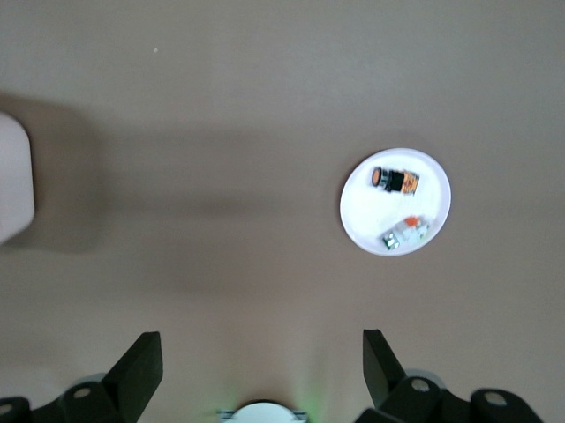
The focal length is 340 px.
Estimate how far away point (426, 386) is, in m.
0.101
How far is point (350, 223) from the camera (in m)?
0.590
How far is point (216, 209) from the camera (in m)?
0.586
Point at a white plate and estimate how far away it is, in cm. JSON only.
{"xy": [369, 209], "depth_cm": 58.5}
